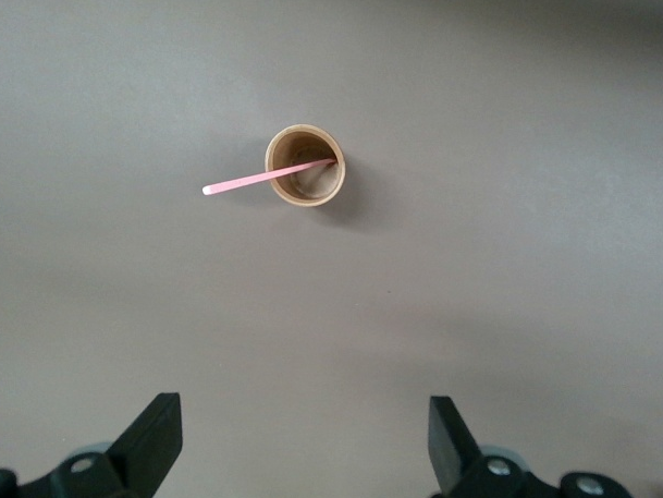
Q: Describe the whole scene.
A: A round tan container sits on a plain grey surface, seen from above, with a thin pink stick leaning out of it to the left. Two black gripper fingers reach in from the bottom corners of the view. The rest of the surface is empty apart from soft shadows.
Q: What's the as-the-crow-flies distance from the spot seen at (264, 177) to the orange-brown cup seen at (306, 186)? In m, please. Just the number.
A: 0.143
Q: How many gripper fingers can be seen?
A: There are two gripper fingers in view.
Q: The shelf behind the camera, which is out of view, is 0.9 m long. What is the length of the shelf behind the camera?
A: 0.9 m
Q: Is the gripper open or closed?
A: Wide open
